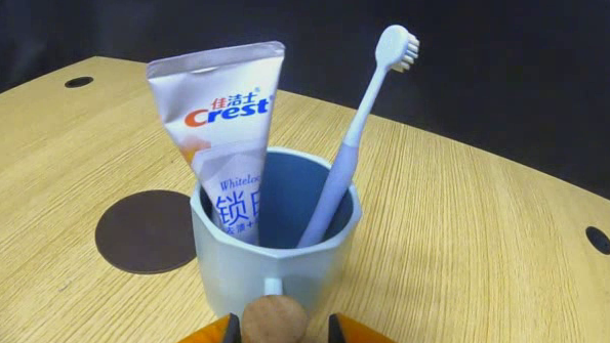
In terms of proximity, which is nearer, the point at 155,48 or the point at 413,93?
the point at 413,93

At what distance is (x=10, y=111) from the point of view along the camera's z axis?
1.243 ft

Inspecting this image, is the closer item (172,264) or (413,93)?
(172,264)

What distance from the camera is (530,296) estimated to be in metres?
0.23

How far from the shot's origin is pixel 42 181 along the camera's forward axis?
10.29 inches

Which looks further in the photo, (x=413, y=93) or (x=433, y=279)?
(x=413, y=93)

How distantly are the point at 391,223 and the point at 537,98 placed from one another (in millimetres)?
270

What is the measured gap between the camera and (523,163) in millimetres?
397

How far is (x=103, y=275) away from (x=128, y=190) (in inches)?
4.25

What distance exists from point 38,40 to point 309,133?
0.70 m

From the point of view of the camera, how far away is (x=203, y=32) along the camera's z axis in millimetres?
474

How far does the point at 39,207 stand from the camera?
0.23 m

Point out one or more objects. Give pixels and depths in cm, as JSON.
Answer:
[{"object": "coaster", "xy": [144, 230], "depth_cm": 23.5}]

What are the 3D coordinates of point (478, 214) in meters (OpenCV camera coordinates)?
(0.187, 0.050, 0.316)

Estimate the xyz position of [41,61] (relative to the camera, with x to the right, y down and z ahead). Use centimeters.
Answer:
(-61.7, -30.8, 55.0)

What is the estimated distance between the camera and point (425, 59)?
37.1cm

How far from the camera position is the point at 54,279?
176mm

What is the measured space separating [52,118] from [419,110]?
53.0cm
